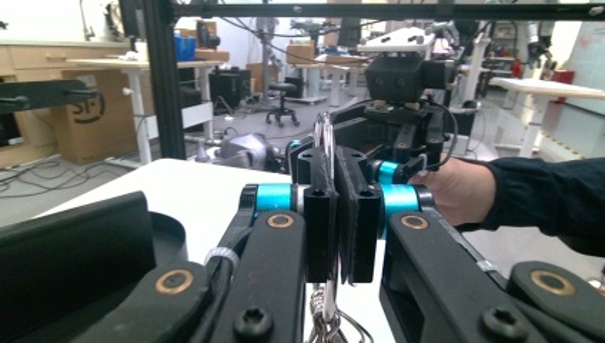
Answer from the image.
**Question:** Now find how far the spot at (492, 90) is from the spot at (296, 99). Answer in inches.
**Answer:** roughly 104.3 inches

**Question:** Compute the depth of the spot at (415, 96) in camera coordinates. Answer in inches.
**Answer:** roughly 9.1 inches

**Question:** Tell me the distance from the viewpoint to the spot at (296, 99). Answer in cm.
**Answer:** roughly 446.9 centimeters

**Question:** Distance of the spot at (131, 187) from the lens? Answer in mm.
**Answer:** roughly 530 millimeters

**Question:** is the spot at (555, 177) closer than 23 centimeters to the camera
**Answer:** no

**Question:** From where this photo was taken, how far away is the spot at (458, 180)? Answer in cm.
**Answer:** roughly 28.2 centimeters

